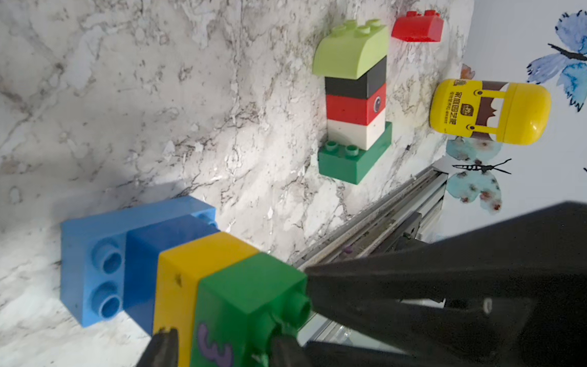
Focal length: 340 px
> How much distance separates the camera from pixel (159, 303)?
10.8 centimetres.
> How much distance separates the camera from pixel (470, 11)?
60.5 centimetres.
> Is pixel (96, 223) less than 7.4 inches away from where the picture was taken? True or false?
True.
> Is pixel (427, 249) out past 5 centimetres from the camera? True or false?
True.
